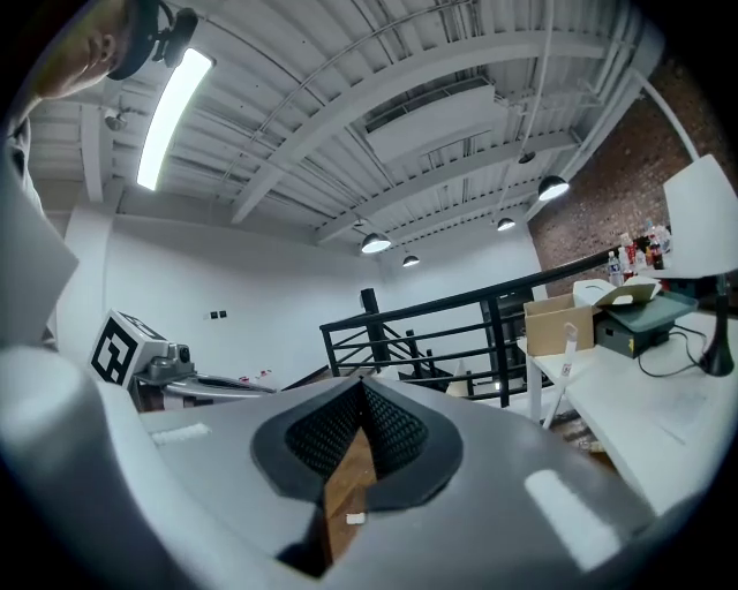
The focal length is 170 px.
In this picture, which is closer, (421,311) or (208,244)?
(421,311)

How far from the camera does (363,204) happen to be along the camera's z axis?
10.468 ft

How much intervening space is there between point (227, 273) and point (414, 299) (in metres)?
5.78

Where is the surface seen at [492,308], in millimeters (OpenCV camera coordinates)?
(831, 117, 978)

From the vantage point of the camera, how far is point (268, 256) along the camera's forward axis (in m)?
2.70

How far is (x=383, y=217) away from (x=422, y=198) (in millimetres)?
1019

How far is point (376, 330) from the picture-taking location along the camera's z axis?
2.55 metres

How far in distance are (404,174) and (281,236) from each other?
8.053 ft

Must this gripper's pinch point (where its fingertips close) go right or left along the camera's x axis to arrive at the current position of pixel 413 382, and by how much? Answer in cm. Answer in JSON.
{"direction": "right", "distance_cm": 38.9}

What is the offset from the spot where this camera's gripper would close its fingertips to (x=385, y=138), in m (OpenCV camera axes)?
(0.228, -1.632, 1.367)

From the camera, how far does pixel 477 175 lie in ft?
9.37

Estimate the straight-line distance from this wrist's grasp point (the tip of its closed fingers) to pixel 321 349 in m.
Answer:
3.47

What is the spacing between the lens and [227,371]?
1771mm

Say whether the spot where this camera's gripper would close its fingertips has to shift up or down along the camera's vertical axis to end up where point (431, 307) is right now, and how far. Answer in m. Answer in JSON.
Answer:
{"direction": "down", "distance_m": 0.065}

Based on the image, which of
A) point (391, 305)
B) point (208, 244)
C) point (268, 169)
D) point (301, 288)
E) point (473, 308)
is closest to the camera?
point (268, 169)

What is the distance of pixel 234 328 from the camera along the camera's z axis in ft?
6.60

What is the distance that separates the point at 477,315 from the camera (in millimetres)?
5465

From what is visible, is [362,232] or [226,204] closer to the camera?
[226,204]

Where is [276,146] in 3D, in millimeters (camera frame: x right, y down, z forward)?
(-1007, -1638, 1529)

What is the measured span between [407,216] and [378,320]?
374.0cm

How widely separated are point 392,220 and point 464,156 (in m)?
2.32

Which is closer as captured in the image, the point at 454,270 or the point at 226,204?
the point at 226,204

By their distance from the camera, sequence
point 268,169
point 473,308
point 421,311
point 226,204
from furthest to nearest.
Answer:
1. point 473,308
2. point 226,204
3. point 268,169
4. point 421,311

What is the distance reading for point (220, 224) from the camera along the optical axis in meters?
2.01

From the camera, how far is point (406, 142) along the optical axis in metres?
1.55

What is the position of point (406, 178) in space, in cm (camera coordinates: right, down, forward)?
(74.2, -198.8, 273.3)

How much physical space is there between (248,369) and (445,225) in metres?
6.51
